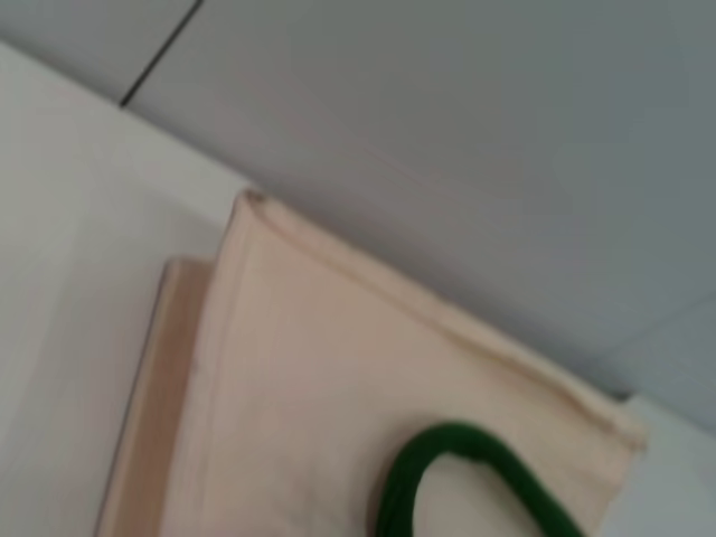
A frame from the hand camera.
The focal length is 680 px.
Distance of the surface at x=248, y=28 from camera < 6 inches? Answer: No.
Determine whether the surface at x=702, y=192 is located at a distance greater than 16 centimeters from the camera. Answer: Yes.
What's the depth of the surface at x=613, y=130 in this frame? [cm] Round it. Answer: Around 36 centimeters.
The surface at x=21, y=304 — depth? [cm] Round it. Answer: About 26 centimeters.
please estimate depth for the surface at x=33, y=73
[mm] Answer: About 323 millimeters.
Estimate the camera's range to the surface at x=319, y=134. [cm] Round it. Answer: The depth is 36 centimeters.
